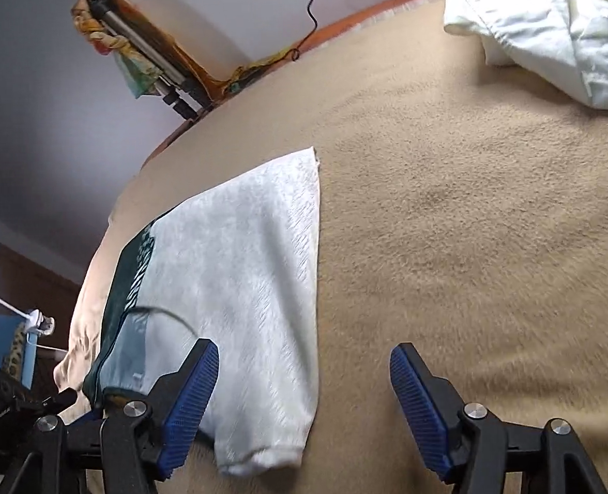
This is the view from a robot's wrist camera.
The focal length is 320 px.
Which object lies further away from the lens, the surface at 376,471 or the surface at 293,44?
Answer:
The surface at 293,44
What is the range offset of the surface at 133,276 behind the surface at 493,302? No need to be exact.
Answer:
About 6 inches
Tell which is farther away: the surface at 260,101 or the surface at 490,289.
Answer:
The surface at 260,101
How far away from the viewer does the surface at 330,462 sit? No need to be exact.
Answer:
About 5 inches
How far is the surface at 133,276 to the surface at 330,462? No need to be exact.
Answer:
About 9 inches
Find the distance between the surface at 376,471 and the surface at 493,302. No need to be exact.
Answer:
About 3 inches
If you measured straight from the surface at 490,289 to the surface at 293,44 with a ruler, what would you get? No need to be exact.
Answer:
About 18 inches
